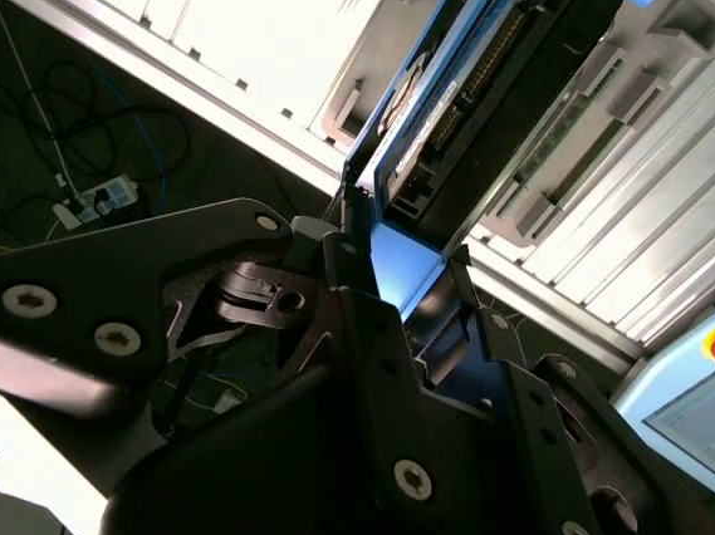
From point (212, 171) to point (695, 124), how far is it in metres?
1.086

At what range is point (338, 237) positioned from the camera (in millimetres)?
117

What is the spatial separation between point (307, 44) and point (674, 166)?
30.5 cm

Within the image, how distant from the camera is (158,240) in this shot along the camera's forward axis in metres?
0.087

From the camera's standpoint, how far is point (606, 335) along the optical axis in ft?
1.574

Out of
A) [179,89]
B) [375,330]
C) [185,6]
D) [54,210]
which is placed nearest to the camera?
[375,330]

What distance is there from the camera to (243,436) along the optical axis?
2.65 inches

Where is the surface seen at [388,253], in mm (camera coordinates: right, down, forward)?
(8, -4, 132)

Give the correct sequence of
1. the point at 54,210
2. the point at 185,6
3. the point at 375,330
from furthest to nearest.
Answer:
1. the point at 54,210
2. the point at 185,6
3. the point at 375,330

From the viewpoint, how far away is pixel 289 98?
384 millimetres

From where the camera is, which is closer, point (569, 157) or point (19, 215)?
point (569, 157)

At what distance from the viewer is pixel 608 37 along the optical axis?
350 mm

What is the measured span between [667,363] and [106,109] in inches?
49.34

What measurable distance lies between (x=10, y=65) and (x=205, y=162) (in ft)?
1.595

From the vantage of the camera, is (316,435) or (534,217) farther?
(534,217)

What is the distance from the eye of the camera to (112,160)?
124.9cm

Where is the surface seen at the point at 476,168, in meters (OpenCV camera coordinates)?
(0.031, -0.026, 0.132)

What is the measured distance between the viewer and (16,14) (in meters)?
1.105

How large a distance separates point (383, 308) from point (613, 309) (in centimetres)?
43.8

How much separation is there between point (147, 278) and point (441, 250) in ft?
0.262

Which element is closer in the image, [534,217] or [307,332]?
[307,332]

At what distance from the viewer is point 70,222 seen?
4.342 feet

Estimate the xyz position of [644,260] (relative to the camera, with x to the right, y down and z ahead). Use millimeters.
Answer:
(254, -6, 440)
